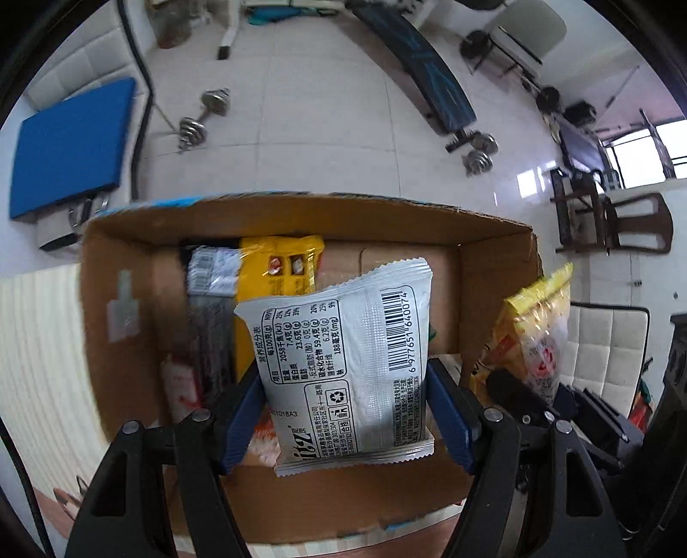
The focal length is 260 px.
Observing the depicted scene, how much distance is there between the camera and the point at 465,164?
3.665 feet

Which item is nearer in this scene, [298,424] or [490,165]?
[298,424]

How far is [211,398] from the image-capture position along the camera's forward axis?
0.186 m

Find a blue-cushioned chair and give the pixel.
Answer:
(69, 146)

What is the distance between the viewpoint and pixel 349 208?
15.0 centimetres

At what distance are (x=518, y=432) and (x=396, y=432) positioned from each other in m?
0.057

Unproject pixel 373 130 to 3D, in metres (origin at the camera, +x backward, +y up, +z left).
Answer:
(-0.995, 0.704, -0.126)

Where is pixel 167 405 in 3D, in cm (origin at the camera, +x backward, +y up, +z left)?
(-20.0, -11.2, 17.4)

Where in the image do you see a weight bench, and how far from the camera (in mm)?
(425, 90), 912 mm

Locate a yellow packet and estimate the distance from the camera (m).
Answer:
(279, 266), 0.200 m

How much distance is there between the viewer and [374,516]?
0.159 metres

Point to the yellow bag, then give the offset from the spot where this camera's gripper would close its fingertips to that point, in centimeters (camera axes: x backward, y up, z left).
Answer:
(537,326), offset (1.5, 1.6, -10.6)

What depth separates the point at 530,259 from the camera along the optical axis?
176mm

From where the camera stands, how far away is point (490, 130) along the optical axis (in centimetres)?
117.2

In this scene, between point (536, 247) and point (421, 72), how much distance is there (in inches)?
48.57

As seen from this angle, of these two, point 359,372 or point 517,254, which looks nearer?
point 359,372

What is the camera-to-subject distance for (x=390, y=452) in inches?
4.15

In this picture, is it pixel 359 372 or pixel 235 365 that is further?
pixel 235 365

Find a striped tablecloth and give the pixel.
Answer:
(38, 351)

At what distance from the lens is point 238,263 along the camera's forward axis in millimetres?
191

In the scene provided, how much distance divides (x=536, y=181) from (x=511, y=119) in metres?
0.458

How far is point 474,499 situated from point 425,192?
3.847 ft

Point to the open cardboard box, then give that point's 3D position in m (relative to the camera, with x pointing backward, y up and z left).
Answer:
[125, 266], at (-0.149, 0.019, 0.168)
